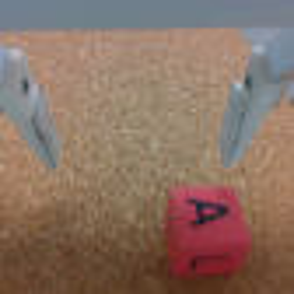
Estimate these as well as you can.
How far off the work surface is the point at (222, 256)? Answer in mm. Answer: about 21 mm
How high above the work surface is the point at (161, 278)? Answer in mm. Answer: about 0 mm
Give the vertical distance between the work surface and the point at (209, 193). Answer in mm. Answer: about 34 mm
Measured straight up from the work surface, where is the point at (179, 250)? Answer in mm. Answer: about 30 mm
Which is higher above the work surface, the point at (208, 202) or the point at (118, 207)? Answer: the point at (208, 202)
